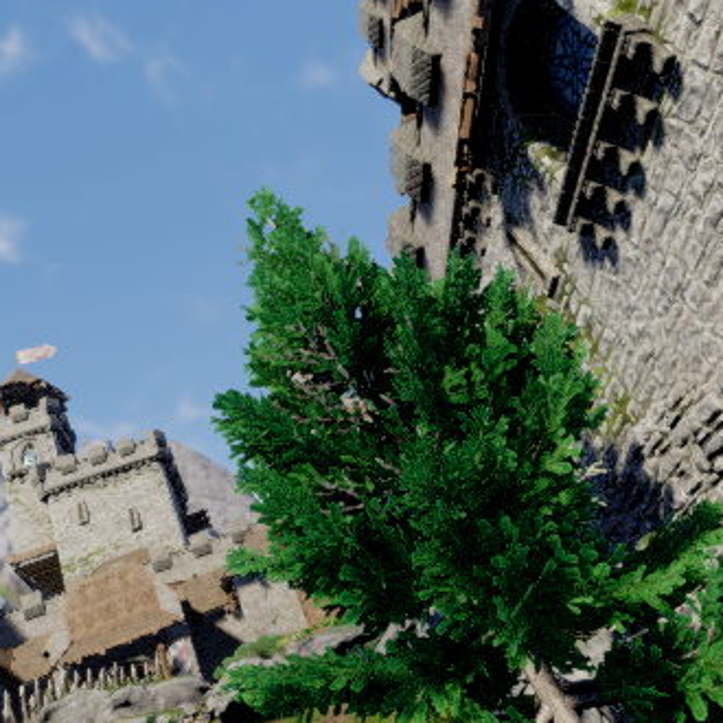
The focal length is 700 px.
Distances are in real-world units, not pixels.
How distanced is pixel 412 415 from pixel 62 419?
76995 millimetres

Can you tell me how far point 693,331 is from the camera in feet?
41.6

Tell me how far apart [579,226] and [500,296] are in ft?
35.2

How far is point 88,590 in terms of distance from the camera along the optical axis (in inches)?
1478

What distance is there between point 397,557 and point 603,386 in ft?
42.8

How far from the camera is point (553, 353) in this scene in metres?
4.31

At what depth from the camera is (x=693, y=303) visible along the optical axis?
12506 millimetres

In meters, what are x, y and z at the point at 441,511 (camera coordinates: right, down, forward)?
(0.38, 0.70, 3.13)

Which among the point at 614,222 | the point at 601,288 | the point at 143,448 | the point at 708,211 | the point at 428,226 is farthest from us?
the point at 143,448

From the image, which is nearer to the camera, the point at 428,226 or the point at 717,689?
the point at 717,689

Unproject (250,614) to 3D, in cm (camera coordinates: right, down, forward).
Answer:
(-562, 1341, 3637)

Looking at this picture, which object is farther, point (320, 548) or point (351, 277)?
point (351, 277)

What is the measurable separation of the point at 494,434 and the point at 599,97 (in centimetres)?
1170

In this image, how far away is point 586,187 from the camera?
1402 centimetres

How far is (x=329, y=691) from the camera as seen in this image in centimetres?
410

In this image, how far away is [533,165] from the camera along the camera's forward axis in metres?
16.4

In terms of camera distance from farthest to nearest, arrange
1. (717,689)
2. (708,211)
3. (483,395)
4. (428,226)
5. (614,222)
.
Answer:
1. (428,226)
2. (614,222)
3. (708,211)
4. (483,395)
5. (717,689)

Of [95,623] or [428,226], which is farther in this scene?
[95,623]

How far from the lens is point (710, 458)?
1211 centimetres

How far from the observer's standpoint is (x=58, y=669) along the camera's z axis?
34.5 metres

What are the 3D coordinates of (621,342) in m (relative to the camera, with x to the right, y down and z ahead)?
(5.73, -0.36, 14.89)

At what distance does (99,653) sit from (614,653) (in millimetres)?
37144

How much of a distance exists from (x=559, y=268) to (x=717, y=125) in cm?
567
